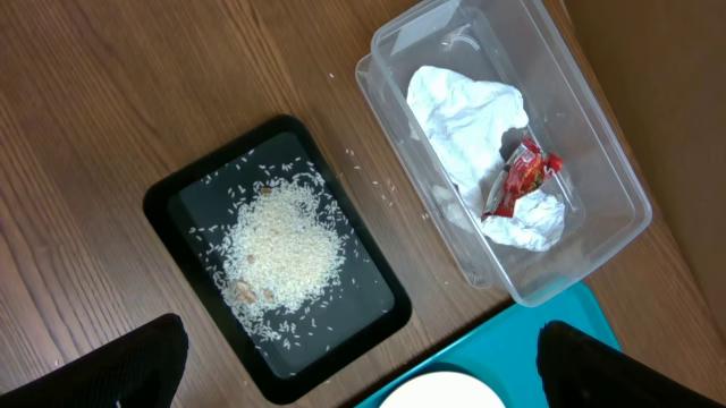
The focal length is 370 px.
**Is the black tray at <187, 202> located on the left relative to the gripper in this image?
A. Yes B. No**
A

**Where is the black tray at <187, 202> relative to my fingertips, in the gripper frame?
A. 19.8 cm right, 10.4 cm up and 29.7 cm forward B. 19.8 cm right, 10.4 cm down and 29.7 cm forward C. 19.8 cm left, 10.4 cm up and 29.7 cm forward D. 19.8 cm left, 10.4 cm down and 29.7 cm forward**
D

